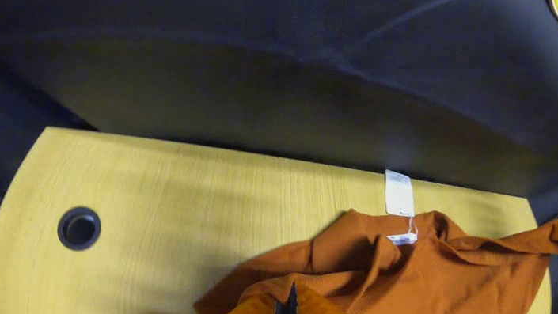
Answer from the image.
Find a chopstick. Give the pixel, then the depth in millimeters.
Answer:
Not found
Point to a white tag, then give the depth in millimeters.
Answer:
column 398, row 193, 328 mm
Point to the rust-orange garment.
Answer:
column 426, row 287
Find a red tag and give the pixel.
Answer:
No red tag visible
Which is nearer in depth, the surface at column 284, row 57 or the surface at column 453, row 188?
Answer:
The surface at column 284, row 57
More than 80 mm between the camera and the wooden table near column 141, row 263?
Answer:
Yes
